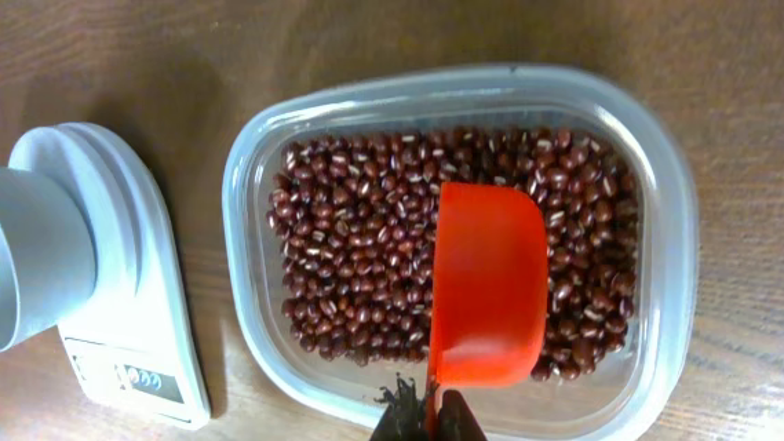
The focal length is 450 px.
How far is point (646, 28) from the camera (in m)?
0.164
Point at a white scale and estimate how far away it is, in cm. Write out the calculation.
Position in the image: (126, 336)
Edges: (69, 124), (156, 418)
Span in pixels = sqrt((156 - 69)^2 + (418 - 124)^2) = 307 px
Real span: about 22.0 cm
Distance from the camera = focal length * real span / span in pixels = 450 * 22.0 / 307 = 32.2 cm
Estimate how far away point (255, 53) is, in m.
0.251
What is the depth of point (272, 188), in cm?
17.9
